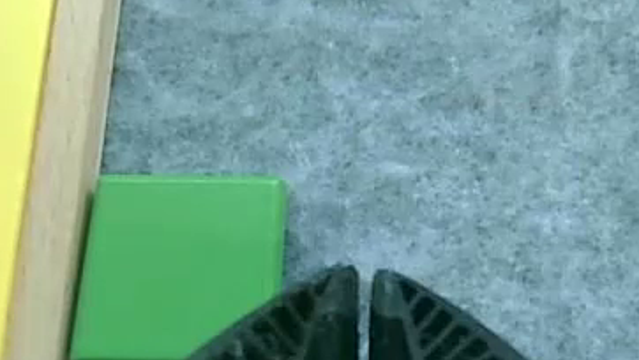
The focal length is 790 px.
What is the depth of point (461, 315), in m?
0.110
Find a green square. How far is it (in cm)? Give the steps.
Pixel: (182, 256)
Edge pixels: (83, 271), (281, 275)
Size in the image = sqrt((281 - 83)^2 + (275 - 271)^2) = 198 px
Actual size: about 3.6 cm
Depth = focal length * actual size / size in the image = 790 * 3.6 / 198 = 14.4 cm
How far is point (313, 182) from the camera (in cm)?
15.8
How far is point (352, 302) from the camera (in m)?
0.117
